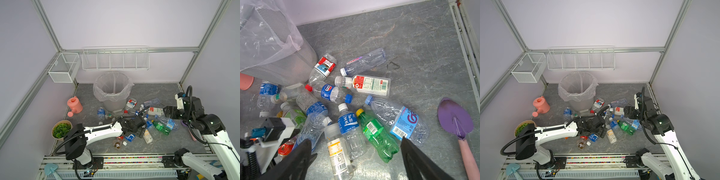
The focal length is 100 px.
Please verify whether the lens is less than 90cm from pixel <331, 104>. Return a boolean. true
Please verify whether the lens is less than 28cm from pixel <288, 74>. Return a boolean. false
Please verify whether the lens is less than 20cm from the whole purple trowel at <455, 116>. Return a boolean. false
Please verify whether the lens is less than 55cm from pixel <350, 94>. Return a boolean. true
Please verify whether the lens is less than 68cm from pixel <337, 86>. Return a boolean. true
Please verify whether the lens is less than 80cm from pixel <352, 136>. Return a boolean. true
